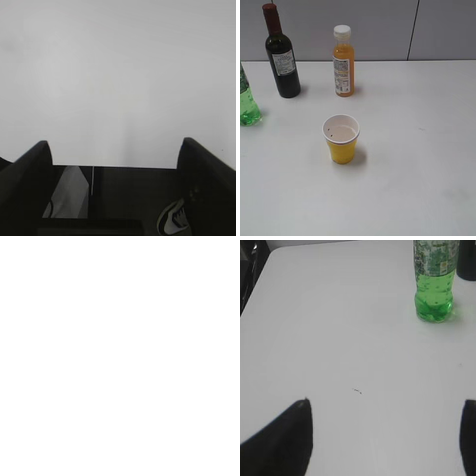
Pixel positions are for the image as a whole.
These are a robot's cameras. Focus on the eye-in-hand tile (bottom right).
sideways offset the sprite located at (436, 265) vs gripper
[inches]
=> 2.8 inches right, approximately.
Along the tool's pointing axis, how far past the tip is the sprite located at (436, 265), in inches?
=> The sprite located at (436, 265): 11.6 inches.
